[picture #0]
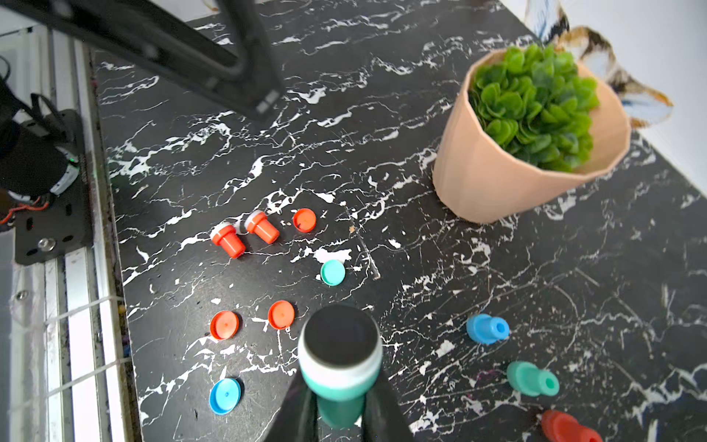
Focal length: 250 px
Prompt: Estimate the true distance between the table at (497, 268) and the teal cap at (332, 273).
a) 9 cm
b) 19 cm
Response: b

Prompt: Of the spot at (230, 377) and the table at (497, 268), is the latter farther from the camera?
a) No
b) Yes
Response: b

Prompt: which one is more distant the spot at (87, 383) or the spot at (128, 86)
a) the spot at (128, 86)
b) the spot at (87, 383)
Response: a

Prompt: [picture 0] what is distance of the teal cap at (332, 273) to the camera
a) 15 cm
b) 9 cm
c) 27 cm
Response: c

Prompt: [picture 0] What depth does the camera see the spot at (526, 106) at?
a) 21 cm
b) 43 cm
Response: a

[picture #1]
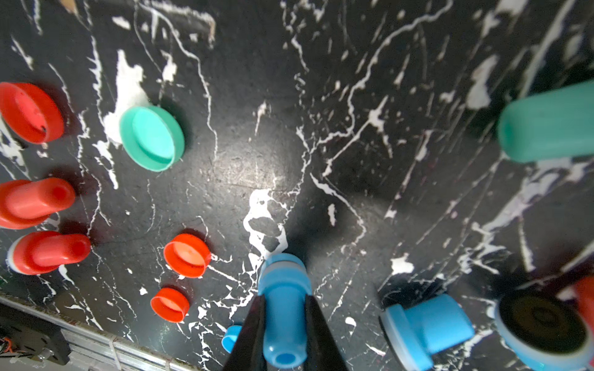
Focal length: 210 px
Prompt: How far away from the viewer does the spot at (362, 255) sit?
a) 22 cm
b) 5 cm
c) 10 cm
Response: c

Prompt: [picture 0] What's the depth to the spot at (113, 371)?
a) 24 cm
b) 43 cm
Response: a

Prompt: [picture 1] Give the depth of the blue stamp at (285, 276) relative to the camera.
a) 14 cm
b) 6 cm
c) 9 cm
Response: c

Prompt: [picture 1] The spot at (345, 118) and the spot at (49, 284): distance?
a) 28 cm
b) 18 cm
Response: a

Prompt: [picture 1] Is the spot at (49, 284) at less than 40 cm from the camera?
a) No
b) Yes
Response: b

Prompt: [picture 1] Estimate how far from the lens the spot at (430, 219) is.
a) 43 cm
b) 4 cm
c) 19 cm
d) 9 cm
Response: d

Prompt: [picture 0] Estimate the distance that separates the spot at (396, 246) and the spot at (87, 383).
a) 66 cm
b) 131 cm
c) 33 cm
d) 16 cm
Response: c

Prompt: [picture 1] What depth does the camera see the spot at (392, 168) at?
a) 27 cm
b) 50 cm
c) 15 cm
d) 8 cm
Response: d

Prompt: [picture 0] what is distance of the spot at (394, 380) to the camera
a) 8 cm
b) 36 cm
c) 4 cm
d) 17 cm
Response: a

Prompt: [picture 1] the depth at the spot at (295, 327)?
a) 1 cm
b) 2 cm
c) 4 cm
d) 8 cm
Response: d

